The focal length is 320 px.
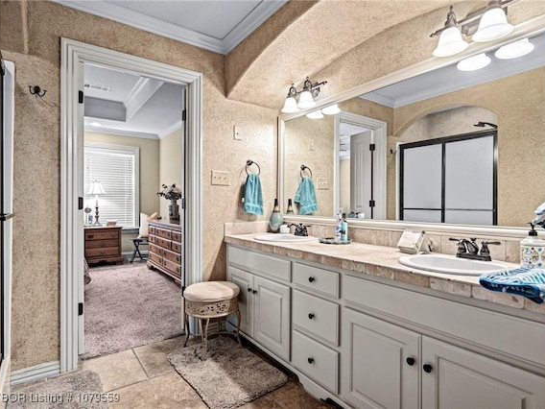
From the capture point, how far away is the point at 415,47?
195 cm

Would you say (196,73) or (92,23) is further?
(196,73)

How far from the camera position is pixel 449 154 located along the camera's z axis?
179cm

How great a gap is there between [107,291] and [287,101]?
10.1 feet

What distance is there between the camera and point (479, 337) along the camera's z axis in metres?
1.12

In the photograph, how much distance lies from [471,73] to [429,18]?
1.47ft

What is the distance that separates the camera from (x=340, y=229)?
227cm

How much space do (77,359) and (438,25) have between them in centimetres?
305

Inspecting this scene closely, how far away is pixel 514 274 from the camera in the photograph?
112cm

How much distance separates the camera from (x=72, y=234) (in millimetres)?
2153

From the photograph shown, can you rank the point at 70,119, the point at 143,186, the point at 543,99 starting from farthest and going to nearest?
the point at 143,186, the point at 70,119, the point at 543,99

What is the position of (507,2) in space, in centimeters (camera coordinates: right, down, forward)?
(110, -94, 150)

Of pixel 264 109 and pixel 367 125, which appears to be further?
pixel 264 109

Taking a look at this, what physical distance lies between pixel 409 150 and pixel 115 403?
223 cm

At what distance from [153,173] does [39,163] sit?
461 cm

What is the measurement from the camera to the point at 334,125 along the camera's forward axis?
8.50 feet

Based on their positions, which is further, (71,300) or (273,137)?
(273,137)

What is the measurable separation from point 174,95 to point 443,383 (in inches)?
162

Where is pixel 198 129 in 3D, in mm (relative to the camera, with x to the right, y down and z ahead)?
(-604, -614, 2658)

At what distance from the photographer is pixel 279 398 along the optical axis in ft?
5.97

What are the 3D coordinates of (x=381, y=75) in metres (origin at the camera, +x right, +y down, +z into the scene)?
(0.73, -0.87, 2.17)

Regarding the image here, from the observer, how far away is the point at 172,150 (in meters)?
6.04

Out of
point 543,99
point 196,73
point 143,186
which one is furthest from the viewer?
point 143,186
